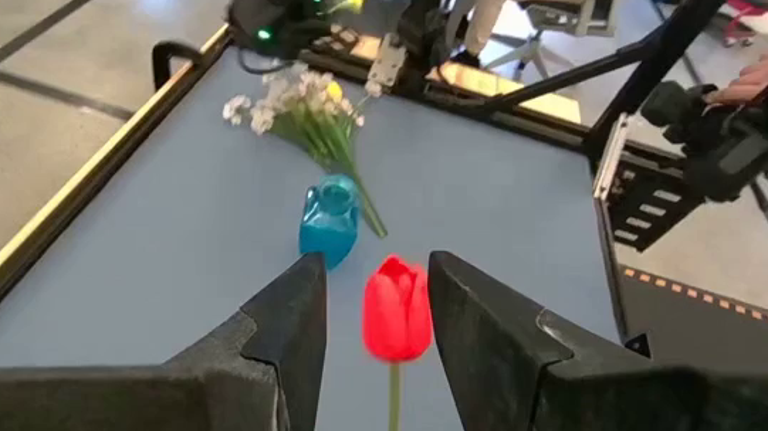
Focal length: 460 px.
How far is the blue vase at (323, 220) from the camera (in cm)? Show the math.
Physical size ≈ 6.5 cm
Opposite edges: (303, 216), (357, 227)
Size in pixels = √((357 - 303)² + (227 - 216)²) = 55 px
Depth = focal length · physical size / size in pixels = 460 · 6.5 / 55 = 54.4 cm
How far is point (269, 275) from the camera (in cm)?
57.5
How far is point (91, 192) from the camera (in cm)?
59.9
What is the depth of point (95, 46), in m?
2.092
